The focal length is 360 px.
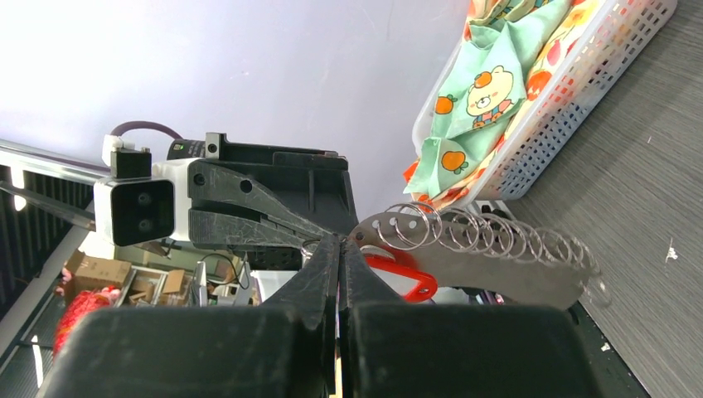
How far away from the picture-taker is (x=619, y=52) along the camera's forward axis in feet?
1.25

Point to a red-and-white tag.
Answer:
[404,283]

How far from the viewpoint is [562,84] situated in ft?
1.25

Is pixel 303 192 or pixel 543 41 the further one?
pixel 543 41

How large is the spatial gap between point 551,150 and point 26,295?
4567 mm

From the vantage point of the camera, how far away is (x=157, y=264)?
3981mm

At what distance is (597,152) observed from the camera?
0.42 meters

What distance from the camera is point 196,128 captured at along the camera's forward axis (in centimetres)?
63.7

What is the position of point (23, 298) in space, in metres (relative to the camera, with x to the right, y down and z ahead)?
(-3.093, 0.904, 3.391)

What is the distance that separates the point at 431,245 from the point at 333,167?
0.293 ft

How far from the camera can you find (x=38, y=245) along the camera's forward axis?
11.391ft

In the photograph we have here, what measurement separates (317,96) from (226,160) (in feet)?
1.38

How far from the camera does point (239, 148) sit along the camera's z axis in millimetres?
239

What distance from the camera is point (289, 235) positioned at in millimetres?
194

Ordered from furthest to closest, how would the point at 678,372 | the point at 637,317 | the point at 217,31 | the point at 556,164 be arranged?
the point at 217,31
the point at 556,164
the point at 637,317
the point at 678,372

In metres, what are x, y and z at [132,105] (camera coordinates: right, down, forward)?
(-0.364, -0.166, 0.602)

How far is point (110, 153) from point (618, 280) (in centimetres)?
46.2

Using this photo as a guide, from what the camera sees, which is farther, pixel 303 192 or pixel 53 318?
pixel 53 318
